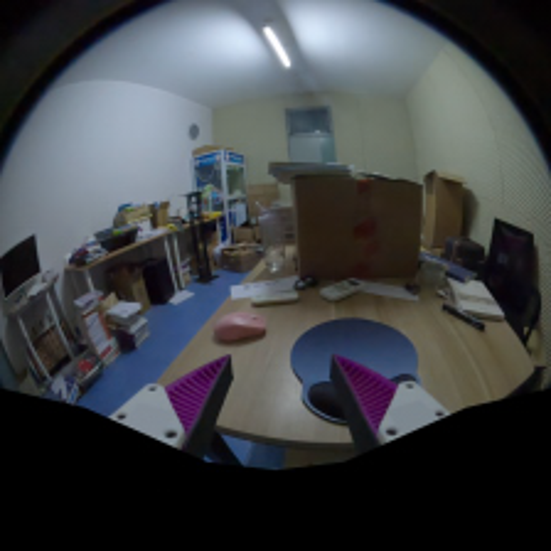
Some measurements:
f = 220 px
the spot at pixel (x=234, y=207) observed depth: 3.43 m
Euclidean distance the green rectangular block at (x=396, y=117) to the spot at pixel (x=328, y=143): green rectangular block not found
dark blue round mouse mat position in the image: (x=365, y=345)
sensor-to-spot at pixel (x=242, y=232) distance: 3.33 m
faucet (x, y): not found
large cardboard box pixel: (x=357, y=222)
